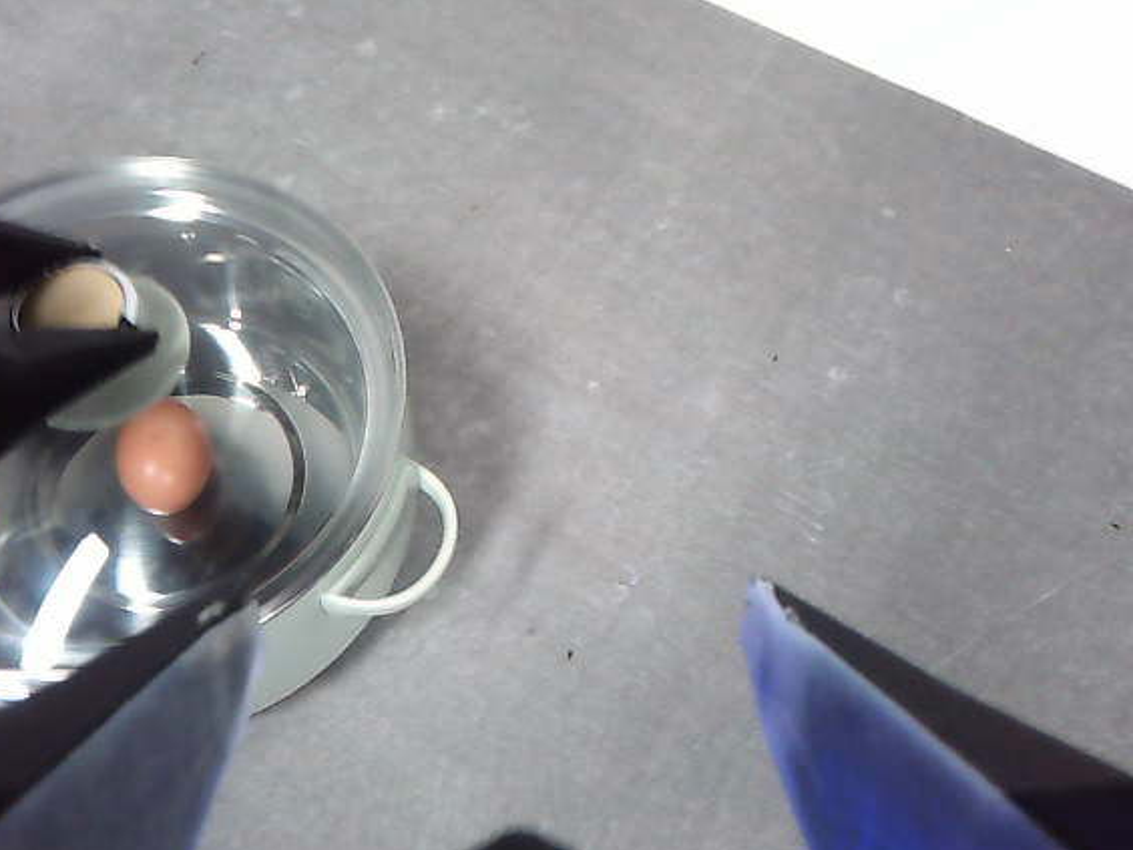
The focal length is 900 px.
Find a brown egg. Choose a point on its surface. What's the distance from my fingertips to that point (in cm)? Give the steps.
Where the fingertips would meet: pixel (505, 600), depth ~ 13.4 cm
Brown egg: pixel (161, 447), depth ~ 42.2 cm
Ahead = object depth - fingertip depth = 42.2 - 13.4 = 28.8 cm
Right of the fingertips ~ -16.0 cm
Down from the fingertips ~ -1.6 cm
Total distance = sqrt(ahead**2 + right**2 + down**2) = sqrt(28.8**2 + (-16.0)**2 + (-1.6)**2) = 33.0 cm
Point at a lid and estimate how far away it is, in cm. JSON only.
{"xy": [274, 316], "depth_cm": 45.0}
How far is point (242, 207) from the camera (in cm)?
42.4
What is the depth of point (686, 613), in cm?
50.0
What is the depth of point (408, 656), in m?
0.48
